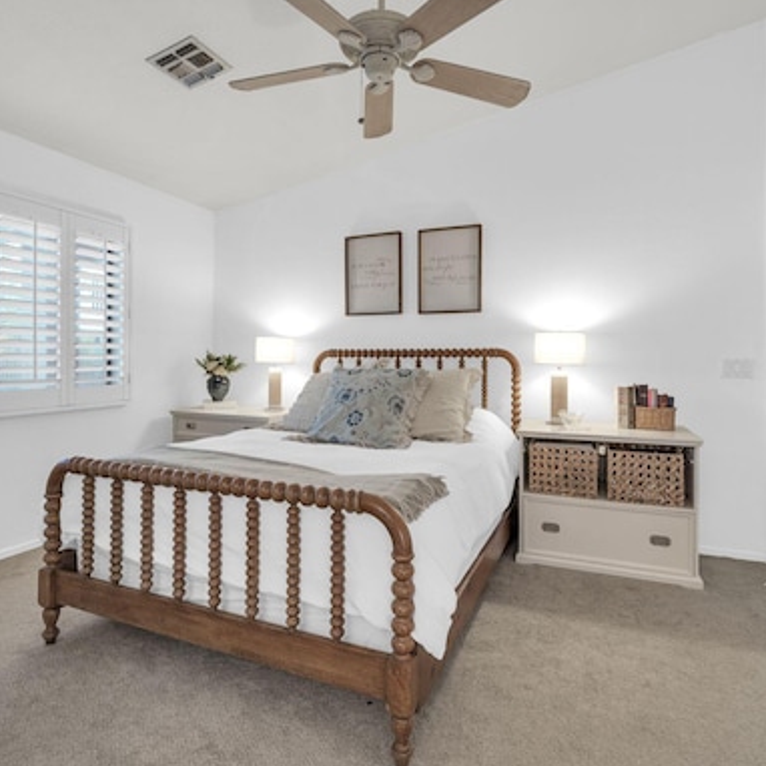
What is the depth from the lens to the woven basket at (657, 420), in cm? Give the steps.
Opposite edges: (633, 418), (676, 419)
True span across the line of sight ≈ 24.6 cm
Span in the image = √((676 − 633)² + (419 − 418)²) = 43 px
Focal length ≈ 550 px
Distance = focal length × true span / span in the image = 550 × 24.6 / 43 = 314.7 cm
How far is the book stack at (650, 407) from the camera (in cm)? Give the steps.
Opposite edges: (617, 407), (676, 407)
True span across the line of sight ≈ 34.9 cm
Span in the image = 676 − 617 = 59 px
Distance = focal length × true span / span in the image = 550 × 34.9 / 59 = 325.3 cm
